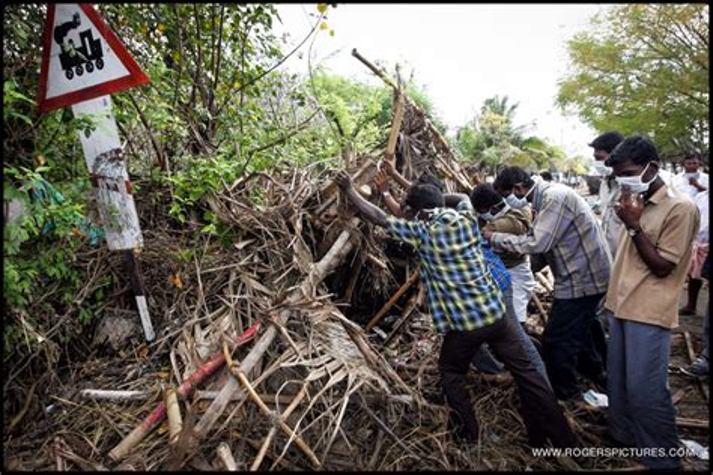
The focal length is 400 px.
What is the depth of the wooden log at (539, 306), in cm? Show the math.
Endpoints: (532, 293), (546, 321)
Actual size ≈ 36.7 cm
Size in pixels = √((546 − 532)² + (321 − 293)²) = 31 px
Distance = focal length × actual size / size in pixels = 400 × 36.7 / 31 = 473.5 cm
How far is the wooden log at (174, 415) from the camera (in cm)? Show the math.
Endpoints: (170, 387), (176, 441)
Actual size ≈ 35.6 cm
Size in pixels = √((176 − 170)² + (441 − 387)²) = 54 px
Distance = focal length × actual size / size in pixels = 400 × 35.6 / 54 = 263.7 cm
